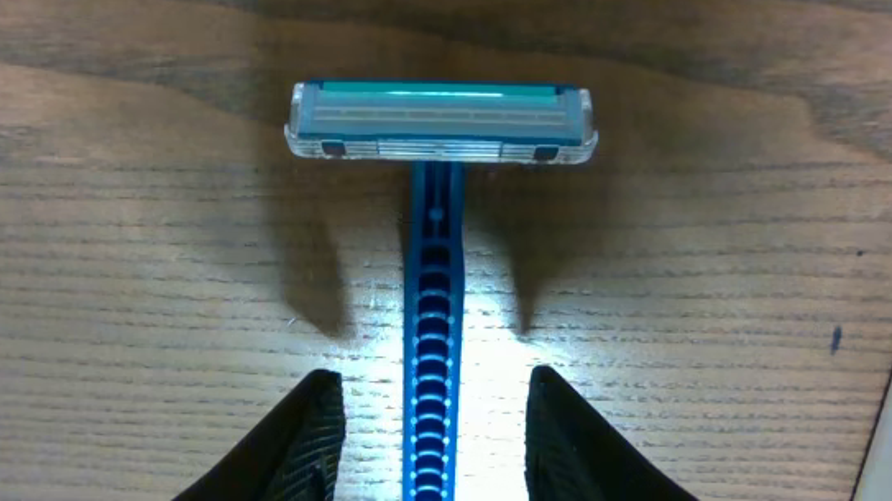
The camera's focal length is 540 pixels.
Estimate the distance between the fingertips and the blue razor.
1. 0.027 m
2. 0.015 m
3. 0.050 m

3. 0.050 m

